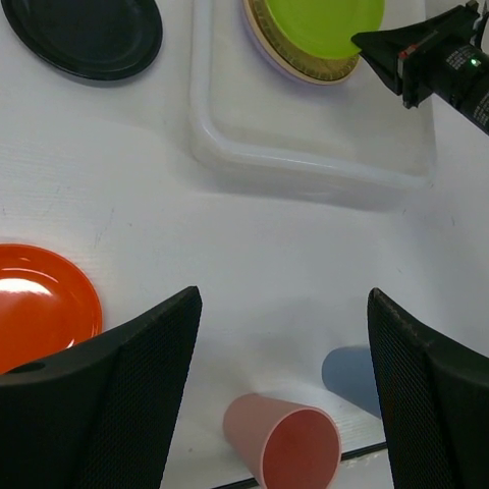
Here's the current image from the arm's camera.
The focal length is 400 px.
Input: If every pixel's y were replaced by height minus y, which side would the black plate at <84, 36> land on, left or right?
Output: left
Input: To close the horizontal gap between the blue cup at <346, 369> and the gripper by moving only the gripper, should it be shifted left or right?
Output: right
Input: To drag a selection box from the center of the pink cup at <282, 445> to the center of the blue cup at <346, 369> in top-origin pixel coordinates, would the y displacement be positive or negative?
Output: negative
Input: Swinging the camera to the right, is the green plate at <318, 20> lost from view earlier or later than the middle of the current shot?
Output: later
